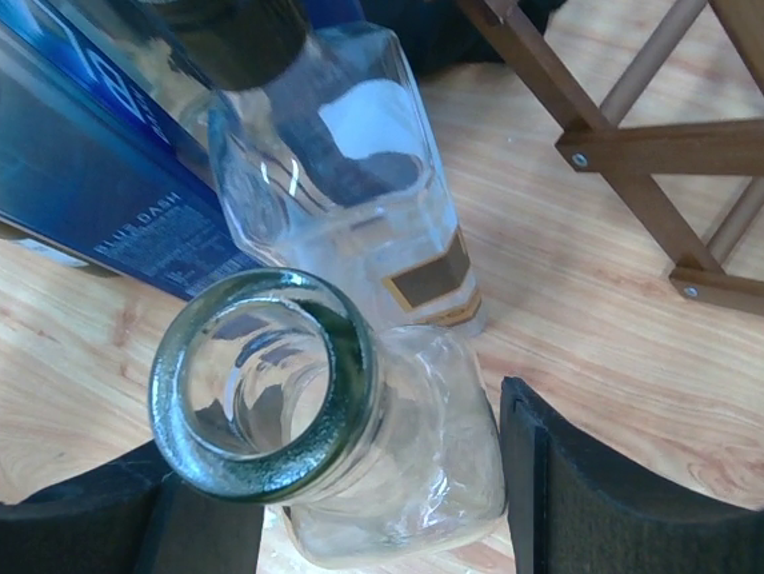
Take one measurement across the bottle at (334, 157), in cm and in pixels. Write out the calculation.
True size ≈ 6.3 cm
Opposite edges: (221, 200), (427, 123)
Size in the image = √((427 - 221)² + (200 - 123)²) = 220 px
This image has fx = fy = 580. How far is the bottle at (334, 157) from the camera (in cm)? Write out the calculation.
Depth = focal length · true size / size in the image = 580 · 6.3 / 220 = 16.6 cm
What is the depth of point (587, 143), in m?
0.249
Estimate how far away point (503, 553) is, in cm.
30.9
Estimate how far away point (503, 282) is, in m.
0.345
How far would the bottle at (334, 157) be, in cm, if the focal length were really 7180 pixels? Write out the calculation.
Depth = focal length · true size / size in the image = 7180 · 6.3 / 220 = 205.6 cm
